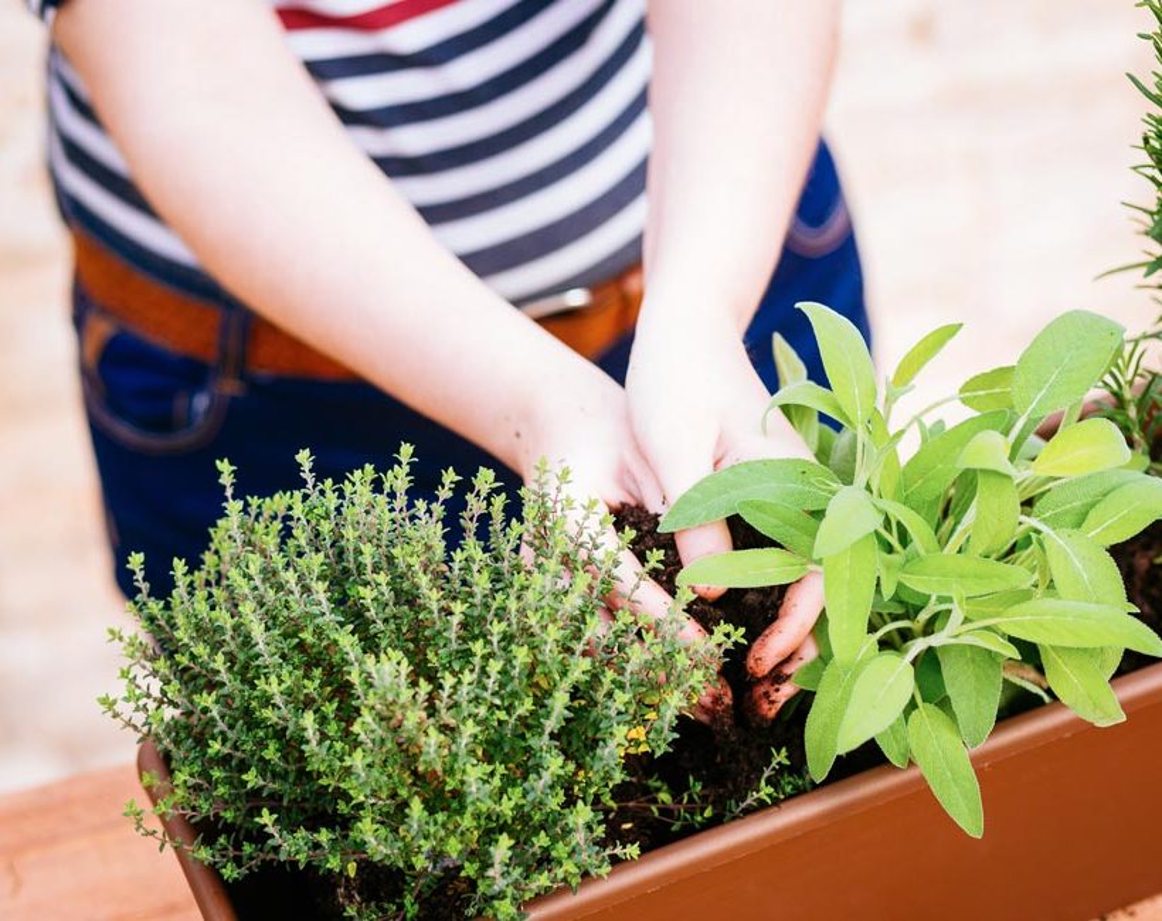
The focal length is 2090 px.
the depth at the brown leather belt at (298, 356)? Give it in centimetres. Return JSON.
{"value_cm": 103.7}

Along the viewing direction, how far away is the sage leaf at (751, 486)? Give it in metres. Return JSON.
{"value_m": 0.741}

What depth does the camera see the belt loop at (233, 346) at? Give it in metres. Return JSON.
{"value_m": 1.038}

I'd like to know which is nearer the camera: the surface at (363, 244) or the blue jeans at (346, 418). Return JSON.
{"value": "surface at (363, 244)"}

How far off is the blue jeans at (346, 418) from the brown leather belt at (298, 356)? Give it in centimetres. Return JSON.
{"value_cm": 4.5}

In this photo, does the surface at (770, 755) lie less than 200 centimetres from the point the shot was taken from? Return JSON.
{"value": true}

